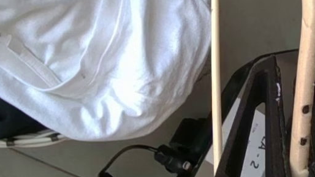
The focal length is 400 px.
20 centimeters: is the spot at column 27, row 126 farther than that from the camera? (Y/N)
Y.
